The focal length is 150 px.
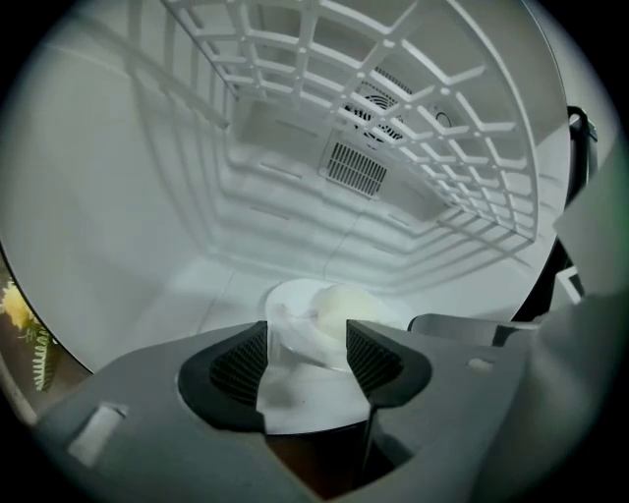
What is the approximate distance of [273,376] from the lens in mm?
93

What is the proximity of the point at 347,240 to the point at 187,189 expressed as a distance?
0.221 meters

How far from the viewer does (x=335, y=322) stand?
139 millimetres

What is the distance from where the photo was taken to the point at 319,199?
20.6cm

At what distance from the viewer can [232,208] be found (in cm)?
18.9

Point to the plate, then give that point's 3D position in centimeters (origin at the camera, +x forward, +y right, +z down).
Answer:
[291,327], at (12.9, -2.0, 7.3)

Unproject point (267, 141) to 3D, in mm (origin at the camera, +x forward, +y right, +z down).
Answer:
(162, -58, -140)

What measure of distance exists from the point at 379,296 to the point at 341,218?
16.3 cm

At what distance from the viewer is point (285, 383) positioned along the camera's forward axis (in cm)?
9.1

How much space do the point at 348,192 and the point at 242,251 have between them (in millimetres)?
183

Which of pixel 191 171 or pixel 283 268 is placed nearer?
pixel 191 171

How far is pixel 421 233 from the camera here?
0.825 ft

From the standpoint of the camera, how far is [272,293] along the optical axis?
0.495 feet

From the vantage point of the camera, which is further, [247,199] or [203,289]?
[247,199]

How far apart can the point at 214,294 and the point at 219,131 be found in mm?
174

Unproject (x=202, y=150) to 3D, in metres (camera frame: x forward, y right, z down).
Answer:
(0.106, -0.104, -0.095)

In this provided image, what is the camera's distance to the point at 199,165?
4.34 inches

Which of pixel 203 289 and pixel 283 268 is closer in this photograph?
pixel 203 289
